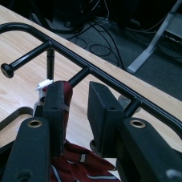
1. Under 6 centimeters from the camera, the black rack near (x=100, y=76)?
No.
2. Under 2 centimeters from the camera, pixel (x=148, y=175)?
No.
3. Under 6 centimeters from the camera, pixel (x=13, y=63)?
No.
